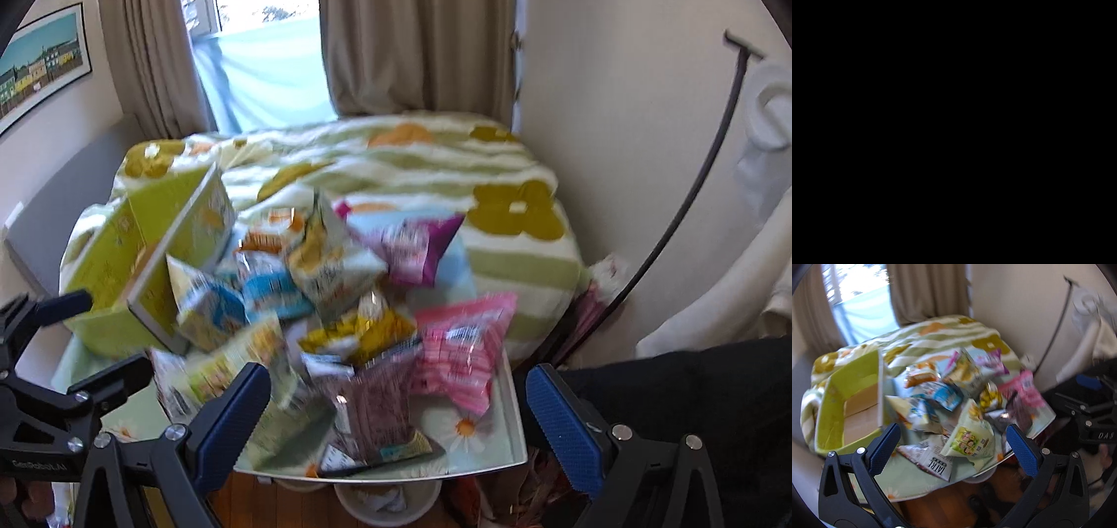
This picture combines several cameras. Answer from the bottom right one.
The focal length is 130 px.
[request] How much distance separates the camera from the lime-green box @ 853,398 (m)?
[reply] 0.368
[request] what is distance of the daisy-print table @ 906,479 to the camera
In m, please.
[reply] 0.220
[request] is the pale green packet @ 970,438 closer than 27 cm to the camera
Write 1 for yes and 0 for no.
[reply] 1
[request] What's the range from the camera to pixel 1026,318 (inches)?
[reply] 28.9
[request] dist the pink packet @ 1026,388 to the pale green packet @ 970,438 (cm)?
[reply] 20.1
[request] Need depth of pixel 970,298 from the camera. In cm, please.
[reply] 123.9
